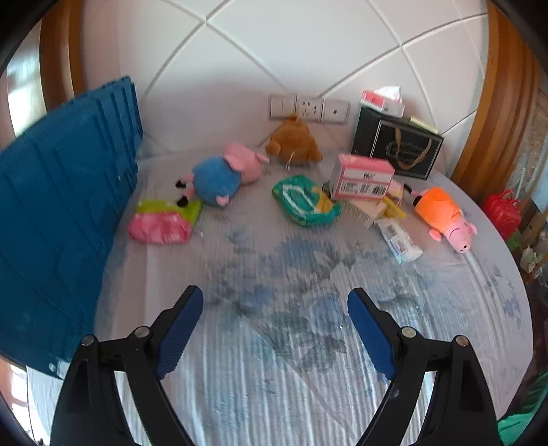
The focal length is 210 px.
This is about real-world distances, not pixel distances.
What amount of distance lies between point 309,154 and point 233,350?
45.5 centimetres

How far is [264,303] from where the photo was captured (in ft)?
0.970

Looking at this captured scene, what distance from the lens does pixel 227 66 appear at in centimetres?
44.7

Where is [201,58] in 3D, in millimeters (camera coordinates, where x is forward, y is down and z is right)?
(416, -485, -203)

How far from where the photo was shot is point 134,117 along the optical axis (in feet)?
1.197

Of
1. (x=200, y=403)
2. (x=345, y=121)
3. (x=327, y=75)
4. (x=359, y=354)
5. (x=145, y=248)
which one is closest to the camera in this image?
(x=200, y=403)

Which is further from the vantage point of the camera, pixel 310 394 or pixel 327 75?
pixel 327 75

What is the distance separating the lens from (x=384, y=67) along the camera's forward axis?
0.441 m

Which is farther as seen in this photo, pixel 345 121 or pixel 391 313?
pixel 345 121

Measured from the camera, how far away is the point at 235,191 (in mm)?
435

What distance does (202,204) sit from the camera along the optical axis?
422 millimetres

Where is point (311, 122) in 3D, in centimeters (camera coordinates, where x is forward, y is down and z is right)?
(58.9, -34.2, 12.0)

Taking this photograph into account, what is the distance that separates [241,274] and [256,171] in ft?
0.810

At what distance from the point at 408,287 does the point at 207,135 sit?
679 mm

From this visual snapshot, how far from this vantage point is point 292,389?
211 millimetres

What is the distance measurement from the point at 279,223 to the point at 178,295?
22.9 centimetres

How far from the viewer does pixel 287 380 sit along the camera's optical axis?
21.9 cm
